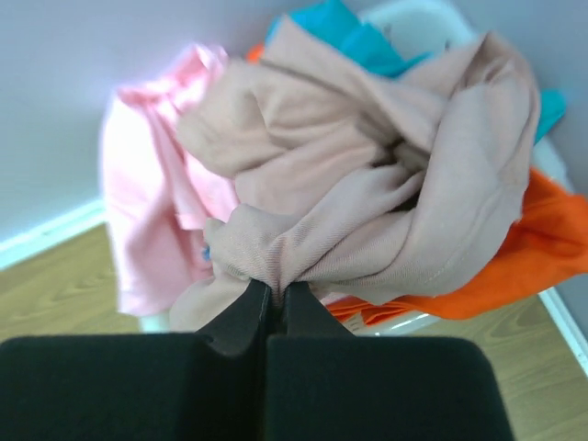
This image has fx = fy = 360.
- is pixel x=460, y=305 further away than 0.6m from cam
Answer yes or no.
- no
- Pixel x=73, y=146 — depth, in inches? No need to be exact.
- approx. 14in
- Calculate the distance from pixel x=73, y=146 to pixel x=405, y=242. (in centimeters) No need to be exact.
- approx. 35cm
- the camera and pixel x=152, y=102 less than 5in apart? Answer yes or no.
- no
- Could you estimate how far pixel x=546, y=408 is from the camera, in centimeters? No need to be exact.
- approx. 33cm
